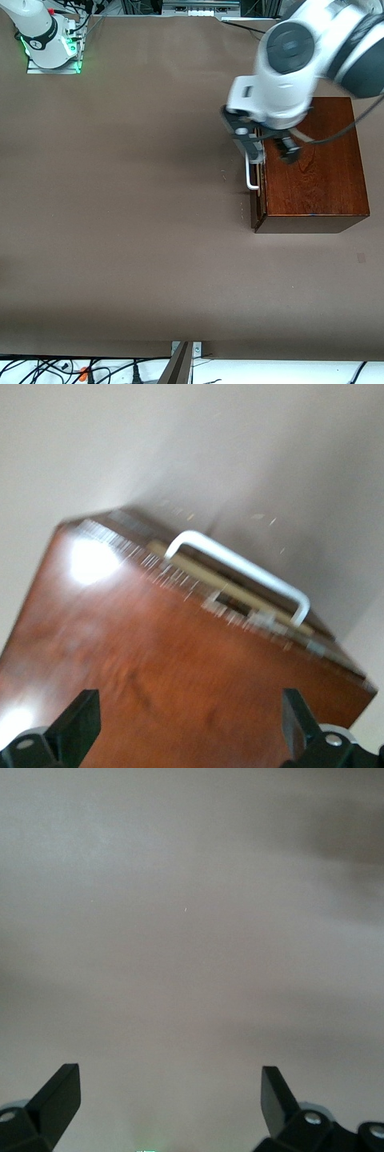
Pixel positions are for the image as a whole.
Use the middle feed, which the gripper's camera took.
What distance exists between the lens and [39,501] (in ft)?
1.538

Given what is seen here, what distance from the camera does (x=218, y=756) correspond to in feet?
1.057

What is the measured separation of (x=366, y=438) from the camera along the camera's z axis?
1.397 ft

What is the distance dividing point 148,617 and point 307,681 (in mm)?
166

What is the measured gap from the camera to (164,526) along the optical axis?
1.502 ft

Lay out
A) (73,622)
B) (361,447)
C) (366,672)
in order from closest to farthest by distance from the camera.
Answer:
1. (73,622)
2. (361,447)
3. (366,672)

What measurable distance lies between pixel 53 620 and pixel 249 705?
20.4 cm

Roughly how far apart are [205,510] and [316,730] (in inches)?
15.12

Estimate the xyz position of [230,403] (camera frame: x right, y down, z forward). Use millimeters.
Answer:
(53, -236, 421)

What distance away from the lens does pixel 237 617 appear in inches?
11.03

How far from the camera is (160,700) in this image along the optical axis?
306 mm

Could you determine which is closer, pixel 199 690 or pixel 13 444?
pixel 199 690

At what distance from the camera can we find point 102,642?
0.291 m

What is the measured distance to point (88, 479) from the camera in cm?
45.7

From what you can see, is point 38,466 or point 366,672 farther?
point 366,672

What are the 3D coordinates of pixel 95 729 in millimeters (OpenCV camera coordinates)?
(-45, 73, 148)

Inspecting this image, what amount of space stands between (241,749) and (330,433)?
0.424 metres
